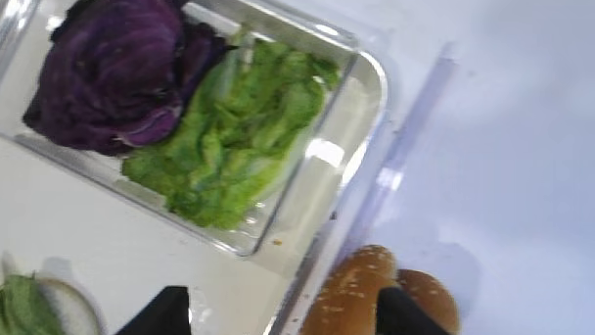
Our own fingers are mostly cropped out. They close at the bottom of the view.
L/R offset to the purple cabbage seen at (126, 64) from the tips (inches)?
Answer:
left 3.6 inches
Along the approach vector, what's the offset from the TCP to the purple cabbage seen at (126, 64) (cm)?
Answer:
roughly 19.1 centimeters
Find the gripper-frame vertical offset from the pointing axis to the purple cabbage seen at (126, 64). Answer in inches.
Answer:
up 1.6 inches
